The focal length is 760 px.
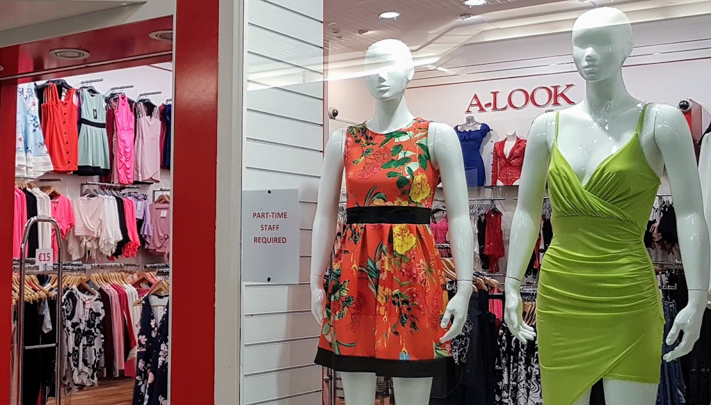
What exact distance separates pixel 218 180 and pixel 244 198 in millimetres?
129

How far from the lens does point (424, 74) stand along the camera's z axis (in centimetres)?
255

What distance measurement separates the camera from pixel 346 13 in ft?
9.37

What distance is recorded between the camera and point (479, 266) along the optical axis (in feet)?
7.95

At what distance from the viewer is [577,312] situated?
7.07 ft

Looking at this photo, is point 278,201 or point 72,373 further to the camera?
point 72,373

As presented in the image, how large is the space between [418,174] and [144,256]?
5440 mm

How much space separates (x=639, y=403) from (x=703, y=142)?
740 millimetres

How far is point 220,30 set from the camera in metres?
3.02

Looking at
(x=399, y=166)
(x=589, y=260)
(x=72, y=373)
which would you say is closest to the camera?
(x=589, y=260)

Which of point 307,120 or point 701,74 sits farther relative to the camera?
point 307,120

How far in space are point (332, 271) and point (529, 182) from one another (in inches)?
30.2

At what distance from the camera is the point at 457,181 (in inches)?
97.3

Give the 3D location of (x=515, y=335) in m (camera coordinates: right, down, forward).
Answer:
(0.49, 0.41, 2.35)

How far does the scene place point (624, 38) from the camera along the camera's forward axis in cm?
215

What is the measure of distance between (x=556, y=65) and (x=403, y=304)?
896mm

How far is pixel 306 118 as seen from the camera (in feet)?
9.58

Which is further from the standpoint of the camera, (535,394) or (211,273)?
(211,273)

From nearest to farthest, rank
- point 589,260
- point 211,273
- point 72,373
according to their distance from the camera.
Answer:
point 589,260 → point 211,273 → point 72,373

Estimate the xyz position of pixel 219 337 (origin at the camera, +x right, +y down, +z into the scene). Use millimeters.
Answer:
(-531, 529, 2973)

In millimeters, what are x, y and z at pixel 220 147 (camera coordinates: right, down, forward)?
(-535, -219, 3008)

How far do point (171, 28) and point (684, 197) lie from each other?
2215mm

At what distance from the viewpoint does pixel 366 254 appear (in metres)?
2.56
